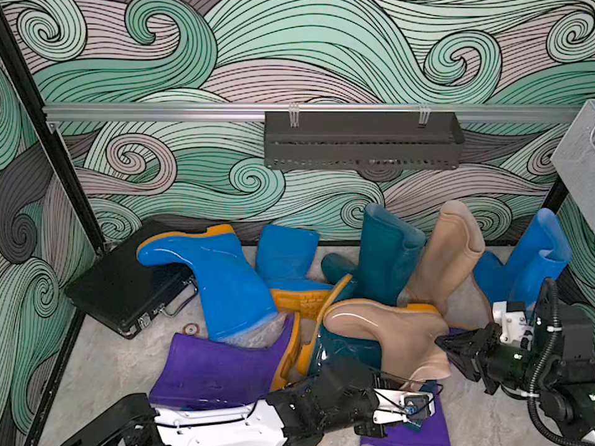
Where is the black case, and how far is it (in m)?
(128, 294), 1.081 m
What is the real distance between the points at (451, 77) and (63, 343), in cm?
105.6
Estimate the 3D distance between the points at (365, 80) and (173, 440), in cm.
79.5
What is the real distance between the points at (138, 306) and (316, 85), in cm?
61.9
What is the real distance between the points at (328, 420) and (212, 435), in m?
0.202
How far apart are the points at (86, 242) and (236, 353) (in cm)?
55.5
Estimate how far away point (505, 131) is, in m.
1.030
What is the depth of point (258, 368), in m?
0.945
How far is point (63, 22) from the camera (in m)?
0.852
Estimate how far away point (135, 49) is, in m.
0.874
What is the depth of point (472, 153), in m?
1.063
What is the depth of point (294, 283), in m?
1.077
